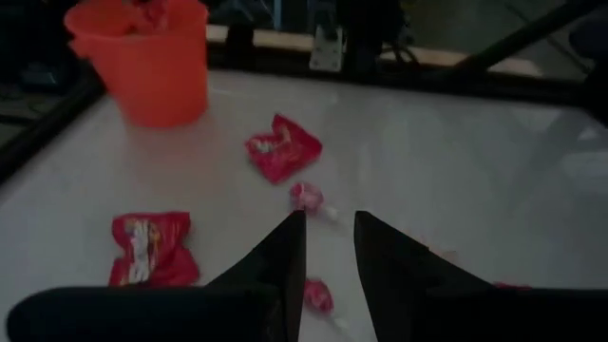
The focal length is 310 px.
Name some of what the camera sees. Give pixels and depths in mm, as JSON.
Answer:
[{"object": "stick", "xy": [309, 198], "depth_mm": 290}]

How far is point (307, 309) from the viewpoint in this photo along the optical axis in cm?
23.6

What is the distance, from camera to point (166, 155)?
34.8 centimetres

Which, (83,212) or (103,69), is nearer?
(83,212)

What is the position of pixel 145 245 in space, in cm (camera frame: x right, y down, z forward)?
(-12.8, 5.7, 24.4)

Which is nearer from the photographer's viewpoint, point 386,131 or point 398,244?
point 398,244

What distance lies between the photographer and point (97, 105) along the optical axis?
1.334 ft

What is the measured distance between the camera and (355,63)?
0.47 metres

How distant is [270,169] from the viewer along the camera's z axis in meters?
0.33

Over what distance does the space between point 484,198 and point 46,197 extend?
1.468ft

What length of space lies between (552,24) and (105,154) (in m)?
0.58

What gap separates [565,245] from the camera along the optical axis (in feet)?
0.96

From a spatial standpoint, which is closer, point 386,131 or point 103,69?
point 103,69

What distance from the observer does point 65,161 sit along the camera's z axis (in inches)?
13.00

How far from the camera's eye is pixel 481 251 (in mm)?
283

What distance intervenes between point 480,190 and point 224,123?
0.32m

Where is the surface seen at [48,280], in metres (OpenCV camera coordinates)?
(-0.201, 0.084, 0.238)

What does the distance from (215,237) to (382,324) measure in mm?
221
